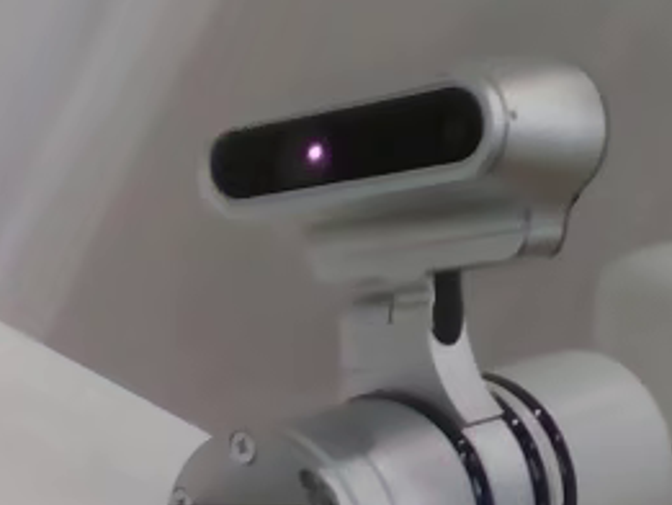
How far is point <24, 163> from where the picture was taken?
1.28 m
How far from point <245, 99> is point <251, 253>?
0.17 m
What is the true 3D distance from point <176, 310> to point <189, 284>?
0.04 m
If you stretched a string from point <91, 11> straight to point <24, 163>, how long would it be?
0.14 m
